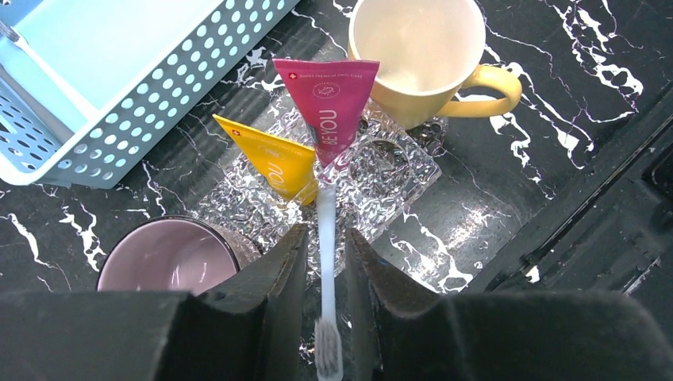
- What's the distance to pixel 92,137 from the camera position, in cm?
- 23.2 centimeters
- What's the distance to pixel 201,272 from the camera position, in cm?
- 27.6 centimeters
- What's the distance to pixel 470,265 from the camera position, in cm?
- 28.4 centimeters
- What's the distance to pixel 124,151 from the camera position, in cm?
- 27.5 centimeters
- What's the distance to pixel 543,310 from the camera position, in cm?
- 3.3 centimeters
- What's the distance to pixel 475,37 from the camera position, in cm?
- 20.3 centimeters
